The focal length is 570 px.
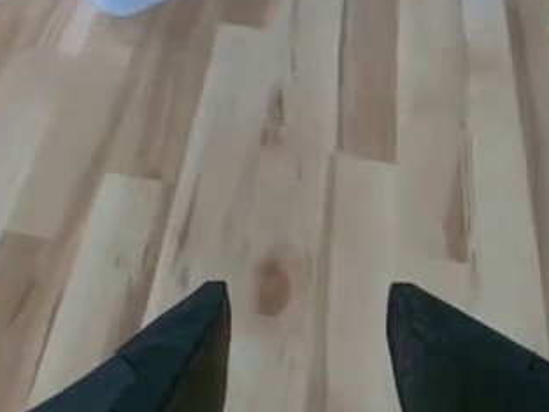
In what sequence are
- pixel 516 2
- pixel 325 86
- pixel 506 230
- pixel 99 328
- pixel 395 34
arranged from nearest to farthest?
pixel 99 328 → pixel 506 230 → pixel 325 86 → pixel 395 34 → pixel 516 2

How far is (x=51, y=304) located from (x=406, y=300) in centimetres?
24.2

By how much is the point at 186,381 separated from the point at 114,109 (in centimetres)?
32.4

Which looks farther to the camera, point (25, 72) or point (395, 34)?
point (395, 34)

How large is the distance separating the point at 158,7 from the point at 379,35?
166 mm

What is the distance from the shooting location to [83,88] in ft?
1.219

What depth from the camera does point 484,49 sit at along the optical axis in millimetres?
437

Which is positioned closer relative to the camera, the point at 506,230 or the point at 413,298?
the point at 413,298

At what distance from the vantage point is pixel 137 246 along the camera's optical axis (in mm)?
317

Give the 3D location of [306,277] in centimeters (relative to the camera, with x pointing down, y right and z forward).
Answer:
(4.0, 1.7, 32.0)

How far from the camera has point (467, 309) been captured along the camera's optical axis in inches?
12.63

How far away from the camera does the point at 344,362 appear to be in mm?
297

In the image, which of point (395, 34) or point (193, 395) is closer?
point (193, 395)

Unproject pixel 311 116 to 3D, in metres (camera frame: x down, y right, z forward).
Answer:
(-0.060, 0.024, 0.382)

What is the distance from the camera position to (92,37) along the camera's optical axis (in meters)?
0.396

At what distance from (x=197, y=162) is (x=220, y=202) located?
32 millimetres

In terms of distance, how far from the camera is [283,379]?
28.8 centimetres

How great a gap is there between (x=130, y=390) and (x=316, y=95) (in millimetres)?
345

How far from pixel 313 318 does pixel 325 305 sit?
0.010 m

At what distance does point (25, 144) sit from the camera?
0.343 meters

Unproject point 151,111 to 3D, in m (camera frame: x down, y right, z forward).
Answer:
(-0.061, -0.080, 0.369)

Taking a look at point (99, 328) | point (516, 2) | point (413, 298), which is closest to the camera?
point (413, 298)

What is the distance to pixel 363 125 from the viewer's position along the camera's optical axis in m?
0.383
